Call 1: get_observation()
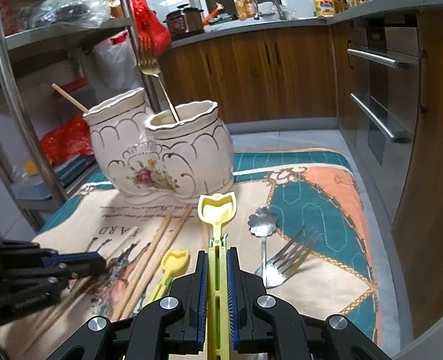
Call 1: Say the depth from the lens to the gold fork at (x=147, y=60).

0.254 m

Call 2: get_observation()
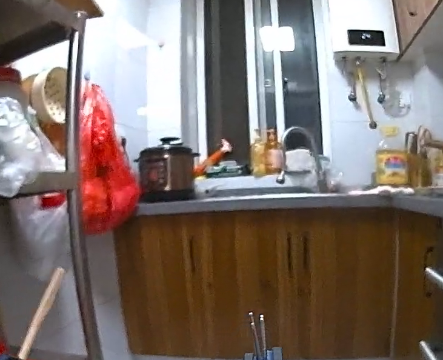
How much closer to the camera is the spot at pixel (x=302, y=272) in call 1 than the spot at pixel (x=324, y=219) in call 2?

1.248 m

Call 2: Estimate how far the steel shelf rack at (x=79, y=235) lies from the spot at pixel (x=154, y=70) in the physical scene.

1.479 m

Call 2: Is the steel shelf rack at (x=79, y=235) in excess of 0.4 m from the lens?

yes

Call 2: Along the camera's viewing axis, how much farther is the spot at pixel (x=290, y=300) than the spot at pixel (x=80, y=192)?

0.638 m

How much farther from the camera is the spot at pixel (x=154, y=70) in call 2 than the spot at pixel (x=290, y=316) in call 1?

1.981 m

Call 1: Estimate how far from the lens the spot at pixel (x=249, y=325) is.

0.068 m

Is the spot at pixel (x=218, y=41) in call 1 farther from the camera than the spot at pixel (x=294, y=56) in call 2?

no

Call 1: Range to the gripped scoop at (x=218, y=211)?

0.143 m

